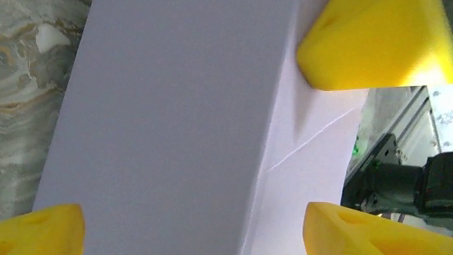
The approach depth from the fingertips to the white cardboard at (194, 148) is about 2.8 centimeters.
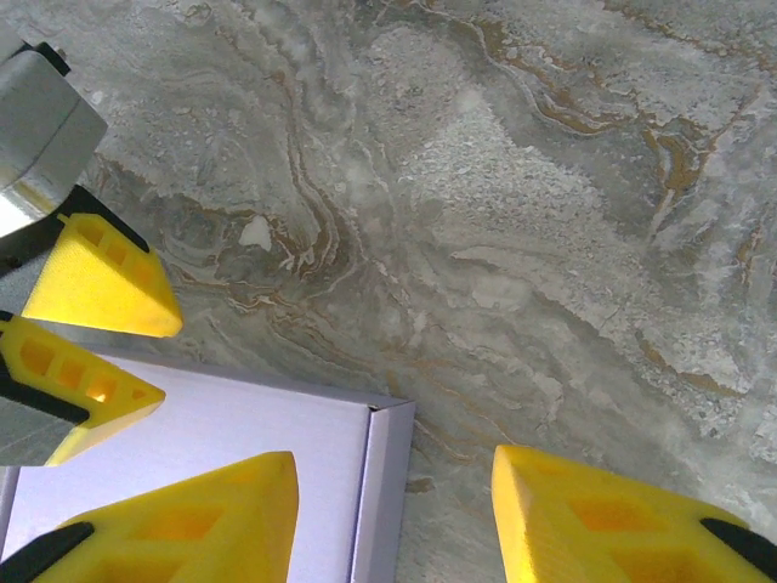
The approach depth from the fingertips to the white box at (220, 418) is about 8.7 centimeters.
